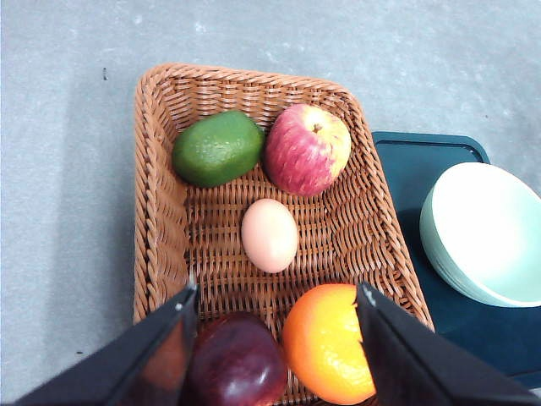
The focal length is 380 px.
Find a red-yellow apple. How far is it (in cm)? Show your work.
Pixel: (308, 141)
Edges: (286, 190), (325, 112)
Size in the image = √((325 - 286)² + (190 - 112)²) = 87 px
Actual size ≈ 7.5 cm
Distance = focal length × actual size / size in the image = 380 × 7.5 / 87 = 32.8 cm
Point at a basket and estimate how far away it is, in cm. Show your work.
Pixel: (187, 224)
Edges: (136, 200), (391, 201)
Size in the image = √((391 - 136)² + (201 - 200)²) = 255 px
Actual size ≈ 19.8 cm
Distance = focal length × actual size / size in the image = 380 × 19.8 / 255 = 29.5 cm
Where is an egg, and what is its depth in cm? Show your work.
Pixel: (269, 230)
Edges: (269, 199), (269, 271)
Size in the image = 271 - 199 = 72 px
Actual size ≈ 5.9 cm
Distance = focal length × actual size / size in the image = 380 × 5.9 / 72 = 31.1 cm
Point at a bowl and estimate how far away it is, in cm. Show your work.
Pixel: (479, 224)
Edges: (480, 163), (480, 301)
Size in the image = 301 - 163 = 138 px
Actual size ≈ 13.5 cm
Distance = focal length × actual size / size in the image = 380 × 13.5 / 138 = 37.2 cm
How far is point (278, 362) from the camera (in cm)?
23.1
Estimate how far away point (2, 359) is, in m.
0.25
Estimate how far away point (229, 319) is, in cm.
24.0
